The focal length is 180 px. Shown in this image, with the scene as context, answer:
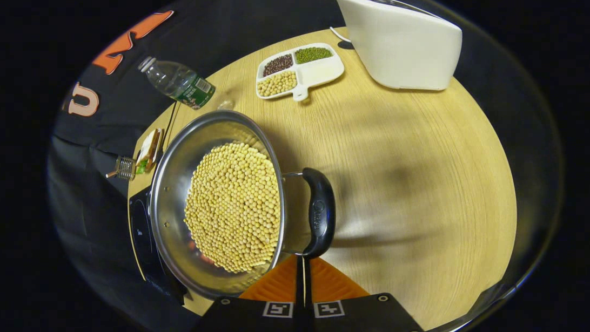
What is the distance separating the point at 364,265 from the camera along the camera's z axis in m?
0.140

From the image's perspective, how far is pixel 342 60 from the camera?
0.780 ft

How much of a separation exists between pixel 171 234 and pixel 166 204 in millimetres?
63

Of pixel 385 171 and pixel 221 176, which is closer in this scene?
pixel 385 171

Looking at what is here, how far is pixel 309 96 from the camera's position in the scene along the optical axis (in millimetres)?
234

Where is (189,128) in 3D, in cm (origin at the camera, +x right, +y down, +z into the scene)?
(-16.9, -7.1, 23.4)

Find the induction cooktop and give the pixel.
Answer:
(142, 241)

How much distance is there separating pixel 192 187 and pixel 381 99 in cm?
33.1

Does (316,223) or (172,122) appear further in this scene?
(172,122)

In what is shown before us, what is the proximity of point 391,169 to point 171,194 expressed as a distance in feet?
1.146

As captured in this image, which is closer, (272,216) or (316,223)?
(316,223)

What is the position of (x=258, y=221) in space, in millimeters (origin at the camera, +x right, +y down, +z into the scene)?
(-45, 76, 197)

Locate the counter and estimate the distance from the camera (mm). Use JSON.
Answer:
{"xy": [418, 187], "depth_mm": 144}

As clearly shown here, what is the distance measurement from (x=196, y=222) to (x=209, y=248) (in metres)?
0.054

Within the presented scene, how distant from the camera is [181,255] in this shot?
8.16 inches

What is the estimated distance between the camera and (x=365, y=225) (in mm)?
155

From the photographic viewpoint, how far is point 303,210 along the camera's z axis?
0.618ft

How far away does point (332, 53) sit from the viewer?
0.234 m

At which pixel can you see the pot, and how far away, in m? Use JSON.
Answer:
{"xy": [216, 203], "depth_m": 0.233}

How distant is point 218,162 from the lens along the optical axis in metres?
0.252
